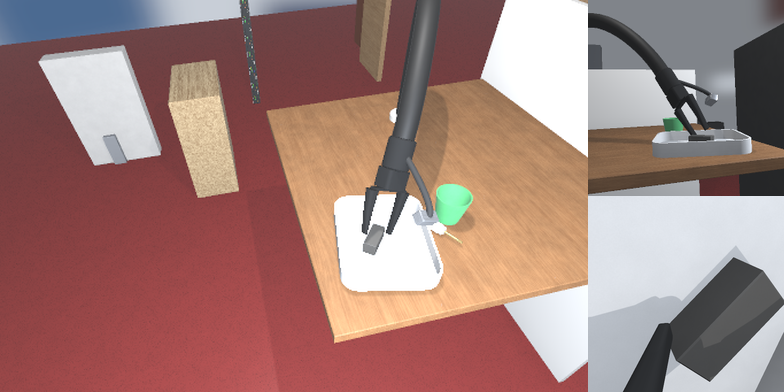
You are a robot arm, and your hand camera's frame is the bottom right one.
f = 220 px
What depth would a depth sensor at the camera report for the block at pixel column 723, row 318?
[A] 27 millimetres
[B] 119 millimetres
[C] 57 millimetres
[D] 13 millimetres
[B] 119 millimetres
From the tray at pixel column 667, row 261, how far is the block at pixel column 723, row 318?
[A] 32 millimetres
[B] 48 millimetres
[B] 48 millimetres
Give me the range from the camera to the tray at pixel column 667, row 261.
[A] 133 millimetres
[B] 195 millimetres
[A] 133 millimetres
